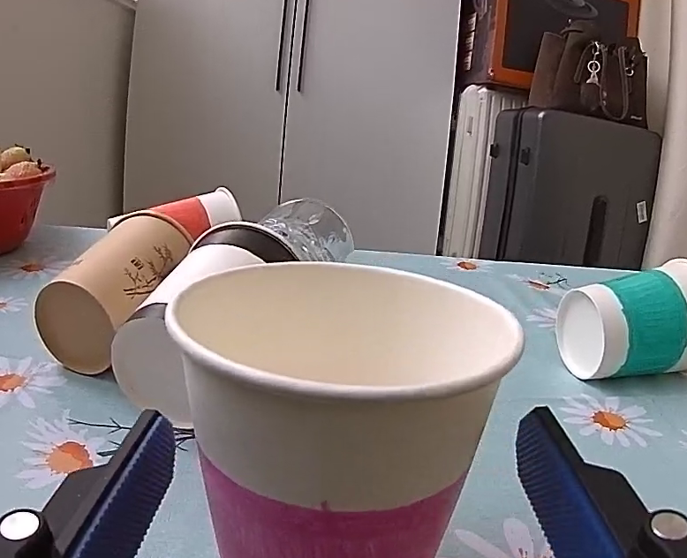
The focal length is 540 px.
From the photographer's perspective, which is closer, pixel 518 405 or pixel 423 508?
pixel 423 508

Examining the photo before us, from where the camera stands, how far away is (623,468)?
0.209m

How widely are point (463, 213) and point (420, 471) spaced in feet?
4.998

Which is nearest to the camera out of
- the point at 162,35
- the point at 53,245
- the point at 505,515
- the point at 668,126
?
the point at 505,515

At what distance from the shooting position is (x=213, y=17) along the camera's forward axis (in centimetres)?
147.4

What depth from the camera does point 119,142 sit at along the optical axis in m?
1.589

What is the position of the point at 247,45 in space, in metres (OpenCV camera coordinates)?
(-0.287, -0.700, 1.506)

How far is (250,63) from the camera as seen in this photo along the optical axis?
1524 millimetres

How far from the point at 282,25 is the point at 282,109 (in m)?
0.260

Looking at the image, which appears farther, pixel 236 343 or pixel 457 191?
pixel 457 191

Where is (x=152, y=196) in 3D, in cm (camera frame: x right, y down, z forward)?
(-60.3, -26.1, 162.8)

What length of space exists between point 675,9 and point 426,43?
75.2 centimetres

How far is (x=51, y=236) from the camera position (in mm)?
495

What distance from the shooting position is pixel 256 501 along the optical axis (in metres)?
0.095

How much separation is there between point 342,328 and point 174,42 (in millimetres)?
1621

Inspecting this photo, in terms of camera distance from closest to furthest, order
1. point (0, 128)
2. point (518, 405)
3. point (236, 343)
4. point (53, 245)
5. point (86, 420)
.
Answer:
point (236, 343) → point (86, 420) → point (518, 405) → point (53, 245) → point (0, 128)

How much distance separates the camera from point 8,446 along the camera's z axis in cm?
18.2

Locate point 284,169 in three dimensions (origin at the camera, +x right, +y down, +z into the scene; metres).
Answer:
(-0.178, -0.331, 1.623)

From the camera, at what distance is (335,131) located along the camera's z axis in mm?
1596

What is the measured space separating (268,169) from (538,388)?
1.432 m

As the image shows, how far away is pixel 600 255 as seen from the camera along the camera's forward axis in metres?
1.192

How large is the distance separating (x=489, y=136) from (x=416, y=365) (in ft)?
4.499

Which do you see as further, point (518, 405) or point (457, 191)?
point (457, 191)
